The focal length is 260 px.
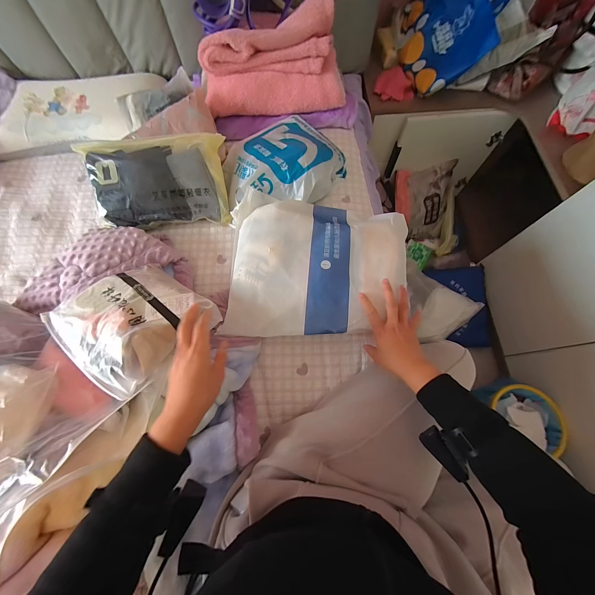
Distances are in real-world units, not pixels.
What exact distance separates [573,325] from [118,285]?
4.010ft

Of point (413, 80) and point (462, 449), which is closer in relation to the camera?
point (462, 449)

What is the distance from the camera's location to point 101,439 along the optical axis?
419 mm

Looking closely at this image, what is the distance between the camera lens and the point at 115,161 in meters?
0.556

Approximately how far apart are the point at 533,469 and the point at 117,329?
58.3cm

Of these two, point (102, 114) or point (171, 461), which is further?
point (102, 114)

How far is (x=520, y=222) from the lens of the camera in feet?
3.143

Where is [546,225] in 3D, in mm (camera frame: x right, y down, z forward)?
(822, -239, 845)

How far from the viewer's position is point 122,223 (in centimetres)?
60.2

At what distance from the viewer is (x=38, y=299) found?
53.4 cm

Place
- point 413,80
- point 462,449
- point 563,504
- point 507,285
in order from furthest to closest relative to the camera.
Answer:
1. point 507,285
2. point 413,80
3. point 462,449
4. point 563,504

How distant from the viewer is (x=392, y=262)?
531mm

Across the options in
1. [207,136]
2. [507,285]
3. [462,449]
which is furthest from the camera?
[507,285]

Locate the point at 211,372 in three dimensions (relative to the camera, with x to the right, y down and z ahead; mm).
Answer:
(-116, 102, 346)

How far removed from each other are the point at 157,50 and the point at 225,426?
1.015 meters

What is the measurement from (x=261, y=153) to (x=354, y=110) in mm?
346

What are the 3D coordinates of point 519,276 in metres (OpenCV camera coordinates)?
(0.851, -0.082, 0.981)

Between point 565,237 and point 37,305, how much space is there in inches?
55.13

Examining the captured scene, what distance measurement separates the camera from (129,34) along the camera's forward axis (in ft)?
2.325

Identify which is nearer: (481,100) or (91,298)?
(91,298)

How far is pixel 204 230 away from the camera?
25.32 inches

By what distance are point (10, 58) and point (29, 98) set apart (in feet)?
0.504

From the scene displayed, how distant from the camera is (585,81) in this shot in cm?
74.9
